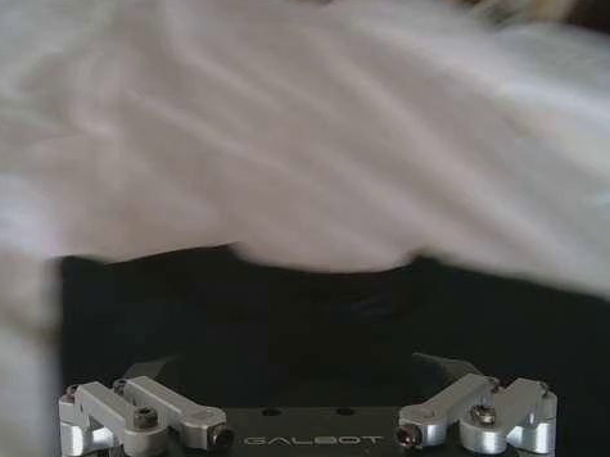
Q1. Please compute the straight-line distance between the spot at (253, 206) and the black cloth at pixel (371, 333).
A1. 16.0 centimeters

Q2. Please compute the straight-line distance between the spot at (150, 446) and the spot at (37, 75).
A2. 53.0 centimeters

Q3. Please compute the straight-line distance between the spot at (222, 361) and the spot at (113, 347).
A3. 6.2 centimeters

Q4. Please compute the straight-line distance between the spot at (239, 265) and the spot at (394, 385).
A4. 13.4 centimeters

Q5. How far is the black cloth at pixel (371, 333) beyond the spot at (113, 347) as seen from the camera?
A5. 9.2 centimeters

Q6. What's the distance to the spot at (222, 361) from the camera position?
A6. 28.9 centimeters

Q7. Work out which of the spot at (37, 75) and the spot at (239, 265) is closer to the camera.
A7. the spot at (239, 265)

